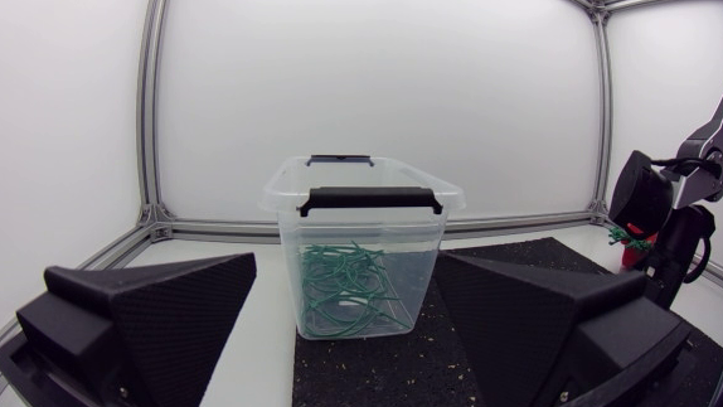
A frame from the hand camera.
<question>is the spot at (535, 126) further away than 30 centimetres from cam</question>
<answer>Yes</answer>
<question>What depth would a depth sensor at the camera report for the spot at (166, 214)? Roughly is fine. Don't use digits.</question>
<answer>Fifty-five centimetres</answer>
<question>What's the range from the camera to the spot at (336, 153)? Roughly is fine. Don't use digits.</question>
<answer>Sixty centimetres</answer>
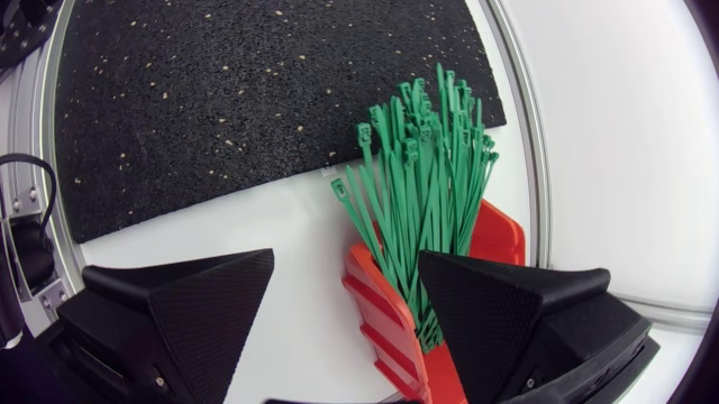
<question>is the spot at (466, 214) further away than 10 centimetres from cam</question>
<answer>Yes</answer>
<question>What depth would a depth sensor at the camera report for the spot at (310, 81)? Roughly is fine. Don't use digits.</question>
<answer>Twenty-two centimetres</answer>
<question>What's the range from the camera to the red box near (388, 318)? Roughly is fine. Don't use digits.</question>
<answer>Seventeen centimetres</answer>
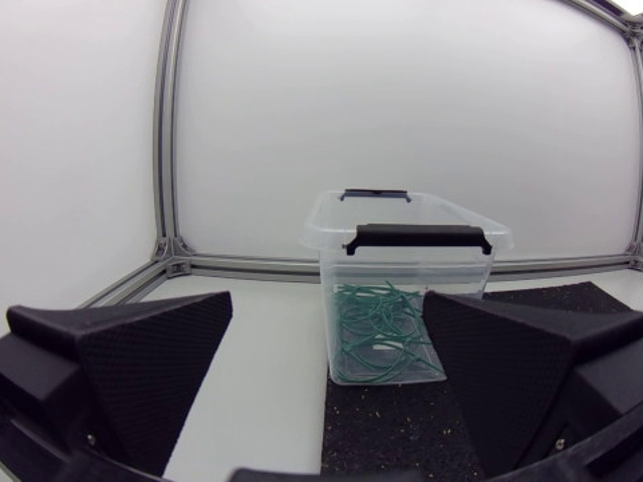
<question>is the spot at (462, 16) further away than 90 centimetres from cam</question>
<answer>No</answer>
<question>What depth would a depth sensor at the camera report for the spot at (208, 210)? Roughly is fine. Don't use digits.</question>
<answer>Sixty-three centimetres</answer>
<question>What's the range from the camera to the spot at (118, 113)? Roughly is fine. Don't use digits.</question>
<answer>Forty-three centimetres</answer>
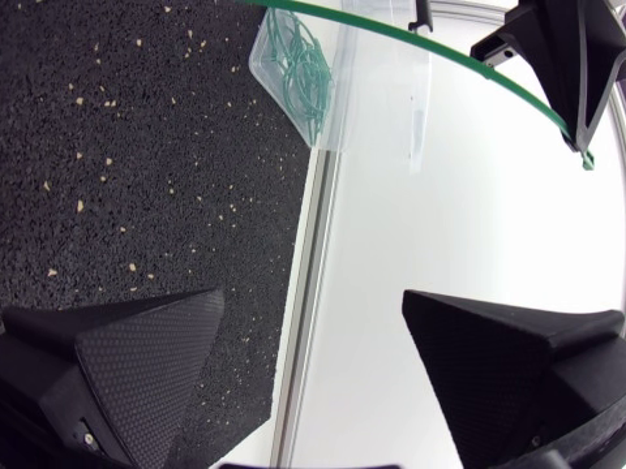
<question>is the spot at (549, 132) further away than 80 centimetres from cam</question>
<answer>No</answer>
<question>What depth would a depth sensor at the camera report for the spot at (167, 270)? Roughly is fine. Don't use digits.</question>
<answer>Twenty-one centimetres</answer>
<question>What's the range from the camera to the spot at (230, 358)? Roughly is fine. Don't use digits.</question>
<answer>Thirty-one centimetres</answer>
